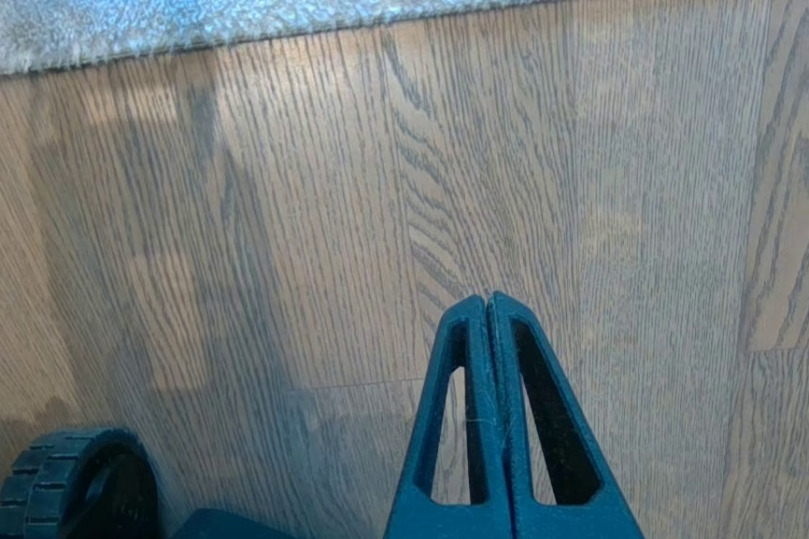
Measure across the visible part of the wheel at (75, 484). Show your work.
True size ≈ 12.6 cm
Edge pixels: (4, 481), (155, 489)
Apparent size = √((155 - 4)² + (489 - 481)²) = 151 px
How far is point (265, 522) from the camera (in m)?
0.58
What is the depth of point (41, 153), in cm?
44.3
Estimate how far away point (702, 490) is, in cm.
53.5
